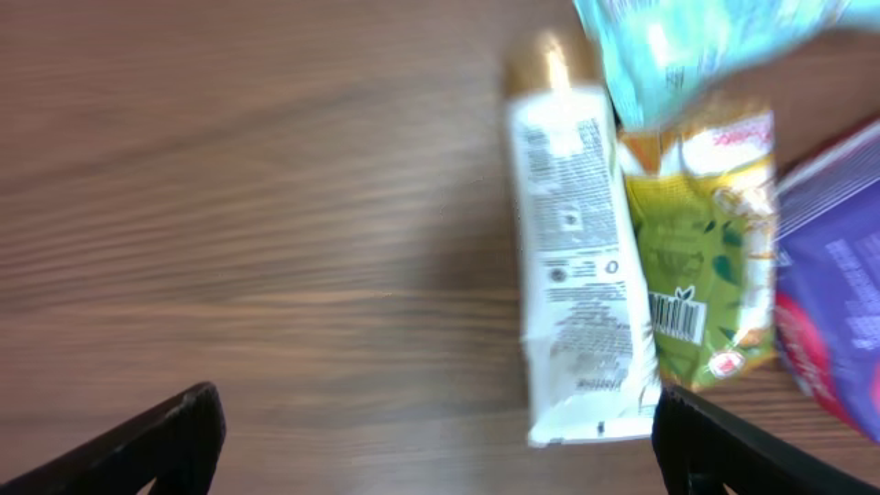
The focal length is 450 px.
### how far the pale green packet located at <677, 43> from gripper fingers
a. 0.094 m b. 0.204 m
b

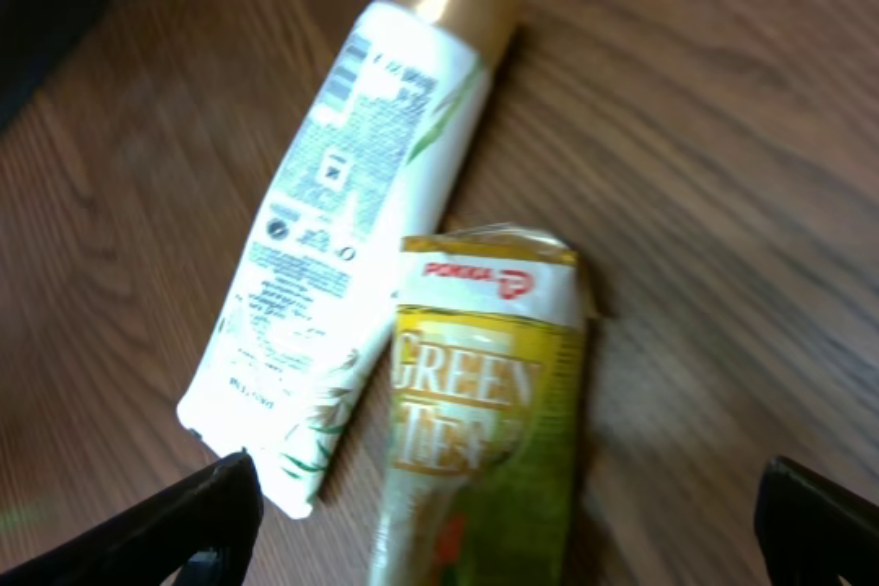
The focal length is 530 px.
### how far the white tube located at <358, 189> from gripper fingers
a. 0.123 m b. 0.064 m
a

